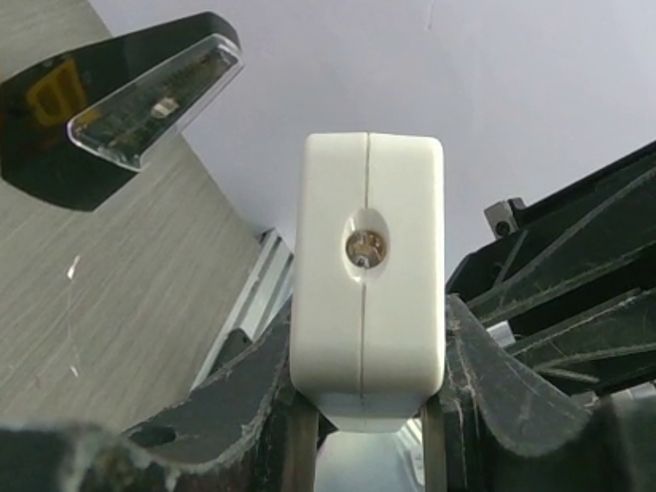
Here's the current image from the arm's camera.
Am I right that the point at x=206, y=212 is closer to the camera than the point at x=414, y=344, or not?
no
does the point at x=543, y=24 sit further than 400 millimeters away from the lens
yes
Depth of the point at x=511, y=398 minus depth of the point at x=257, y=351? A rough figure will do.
-22 millimeters
